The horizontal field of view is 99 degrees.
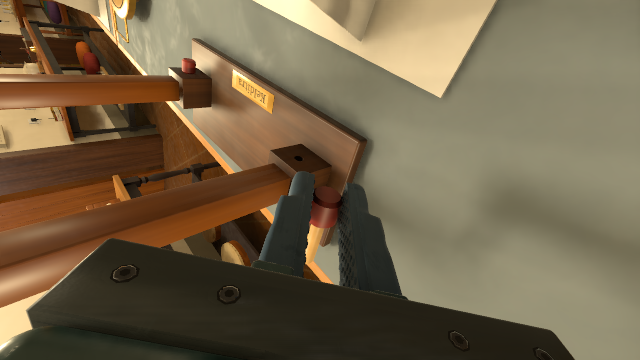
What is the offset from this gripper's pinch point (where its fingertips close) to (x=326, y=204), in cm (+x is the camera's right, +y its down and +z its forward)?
(0.0, 0.5, -1.5)

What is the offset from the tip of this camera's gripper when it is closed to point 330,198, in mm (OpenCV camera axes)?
(2, 2, -11)

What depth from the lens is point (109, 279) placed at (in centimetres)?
5.2

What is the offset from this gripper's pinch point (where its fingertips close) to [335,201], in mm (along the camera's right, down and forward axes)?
(4, 4, -12)

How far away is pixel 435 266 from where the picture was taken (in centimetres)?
23.4

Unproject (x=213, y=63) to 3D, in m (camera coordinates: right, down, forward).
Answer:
(-0.150, -0.164, 0.384)

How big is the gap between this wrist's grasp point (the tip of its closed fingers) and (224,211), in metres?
0.10

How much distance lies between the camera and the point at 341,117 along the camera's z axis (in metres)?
0.27

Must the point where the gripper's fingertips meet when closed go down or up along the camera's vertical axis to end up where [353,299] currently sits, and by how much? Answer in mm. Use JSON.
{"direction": "down", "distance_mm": 20}

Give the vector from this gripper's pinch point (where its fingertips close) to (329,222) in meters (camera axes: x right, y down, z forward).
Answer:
(0.001, 0.015, -0.009)

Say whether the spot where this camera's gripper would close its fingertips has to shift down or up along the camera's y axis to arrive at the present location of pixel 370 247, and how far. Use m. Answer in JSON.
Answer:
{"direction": "down", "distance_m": 0.018}

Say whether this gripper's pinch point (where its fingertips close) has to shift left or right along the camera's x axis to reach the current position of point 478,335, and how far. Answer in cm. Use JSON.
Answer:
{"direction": "right", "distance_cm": 3.3}

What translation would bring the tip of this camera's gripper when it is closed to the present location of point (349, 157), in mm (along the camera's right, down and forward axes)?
(24, -28, 100)

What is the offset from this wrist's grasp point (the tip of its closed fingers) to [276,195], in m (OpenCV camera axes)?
(-0.044, 0.007, 0.098)

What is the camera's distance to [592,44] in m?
0.14

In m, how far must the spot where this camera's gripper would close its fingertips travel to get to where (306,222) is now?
0.05

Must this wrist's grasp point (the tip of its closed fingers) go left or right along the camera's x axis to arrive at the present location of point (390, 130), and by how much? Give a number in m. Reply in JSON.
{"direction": "right", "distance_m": 0.056}

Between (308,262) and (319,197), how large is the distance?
51mm
